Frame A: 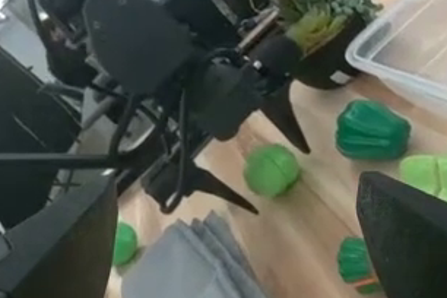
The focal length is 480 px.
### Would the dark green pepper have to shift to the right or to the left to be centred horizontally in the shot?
left

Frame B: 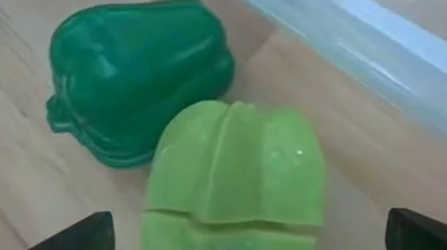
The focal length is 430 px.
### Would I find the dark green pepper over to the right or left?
left

